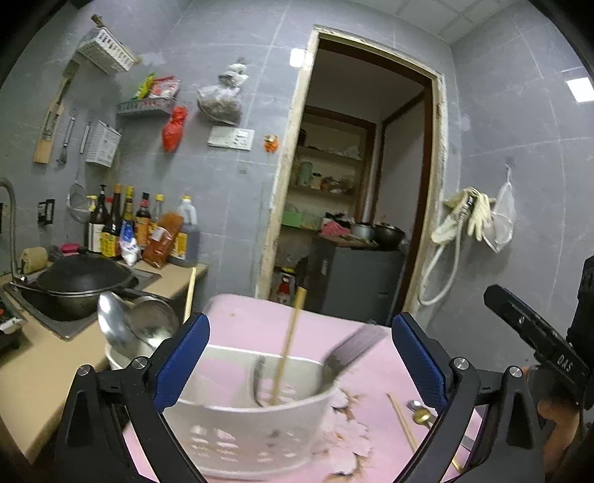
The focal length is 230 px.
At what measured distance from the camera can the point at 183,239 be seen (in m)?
0.721

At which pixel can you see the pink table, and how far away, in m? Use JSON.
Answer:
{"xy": [334, 326], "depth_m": 0.515}

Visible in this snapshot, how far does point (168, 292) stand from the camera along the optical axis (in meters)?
0.522

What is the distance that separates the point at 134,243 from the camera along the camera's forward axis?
65.1cm

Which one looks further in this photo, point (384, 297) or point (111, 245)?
point (384, 297)

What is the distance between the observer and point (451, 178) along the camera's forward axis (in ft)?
2.913

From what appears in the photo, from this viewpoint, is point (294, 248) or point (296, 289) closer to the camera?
point (296, 289)

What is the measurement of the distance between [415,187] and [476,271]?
0.778 meters

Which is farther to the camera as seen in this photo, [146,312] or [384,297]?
[384,297]

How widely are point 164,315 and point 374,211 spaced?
2.036 metres

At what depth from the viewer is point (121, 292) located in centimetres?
36.0

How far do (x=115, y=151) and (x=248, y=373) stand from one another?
953 mm

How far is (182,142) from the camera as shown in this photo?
0.754 meters

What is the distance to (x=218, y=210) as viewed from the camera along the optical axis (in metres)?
0.820

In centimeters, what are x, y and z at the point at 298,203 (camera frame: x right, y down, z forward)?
(-0.1, -46.3, 217.7)

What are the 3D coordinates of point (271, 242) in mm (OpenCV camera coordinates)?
(-103, -33, 878)

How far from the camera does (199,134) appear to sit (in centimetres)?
75.8

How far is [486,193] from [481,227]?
20.6 centimetres
